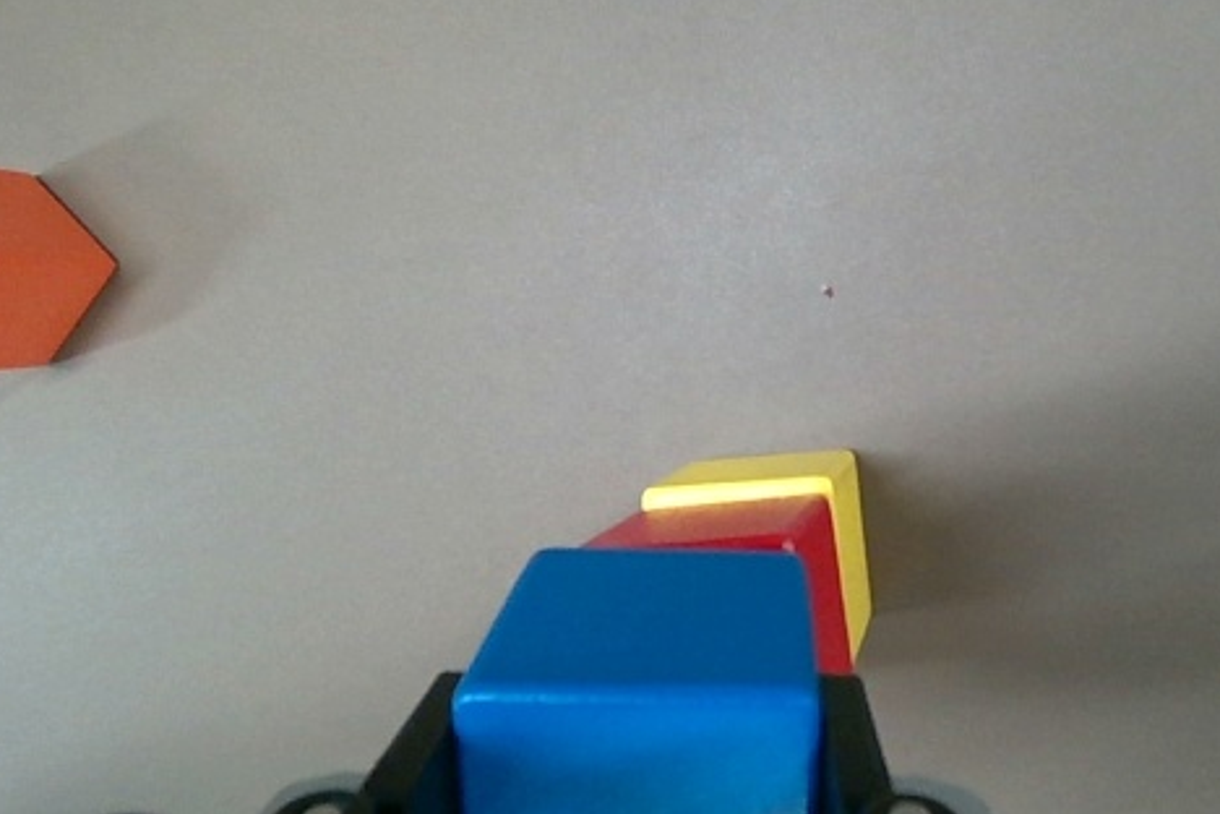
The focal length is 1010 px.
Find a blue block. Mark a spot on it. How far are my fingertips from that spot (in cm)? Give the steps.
Where the fingertips would meet: pixel (654, 731), depth: about 16.4 cm
Blue block: pixel (637, 700), depth: about 13.5 cm
Ahead = object depth - fingertip depth = 13.5 - 16.4 = -2.9 cm
Right of the fingertips: about 0.0 cm
Down from the fingertips: about -1.5 cm
Distance = sqrt(ahead^2 + right^2 + down^2) = sqrt((-2.9)^2 + 0.0^2 + (-1.5)^2) = 3.3 cm
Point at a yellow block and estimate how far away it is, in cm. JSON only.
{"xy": [741, 478], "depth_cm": 26.4}
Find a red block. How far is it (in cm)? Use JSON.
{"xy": [798, 528], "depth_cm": 20.8}
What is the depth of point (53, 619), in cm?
36.8
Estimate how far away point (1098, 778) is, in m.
0.280
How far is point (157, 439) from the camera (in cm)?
35.1
